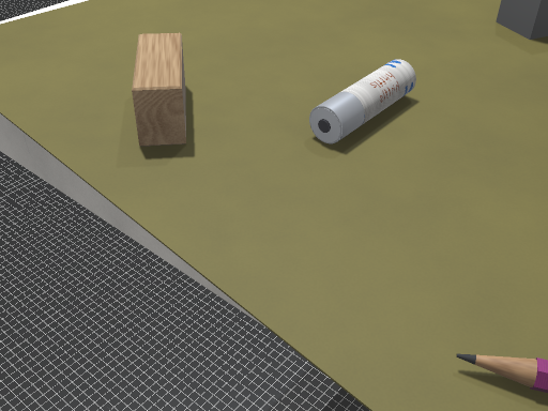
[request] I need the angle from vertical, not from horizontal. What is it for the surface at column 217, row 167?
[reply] 90 deg
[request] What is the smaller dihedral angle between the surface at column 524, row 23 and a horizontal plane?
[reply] 90 deg
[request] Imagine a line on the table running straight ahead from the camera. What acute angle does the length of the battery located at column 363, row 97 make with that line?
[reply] 39 deg
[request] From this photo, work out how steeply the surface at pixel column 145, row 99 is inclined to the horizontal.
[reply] 90 deg
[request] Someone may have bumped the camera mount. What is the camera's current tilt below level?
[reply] 38 deg
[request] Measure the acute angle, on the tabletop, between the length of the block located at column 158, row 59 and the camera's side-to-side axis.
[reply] 83 deg
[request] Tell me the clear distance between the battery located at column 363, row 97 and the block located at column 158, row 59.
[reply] 0.056 m
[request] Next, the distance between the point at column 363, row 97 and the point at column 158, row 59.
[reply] 0.094 m
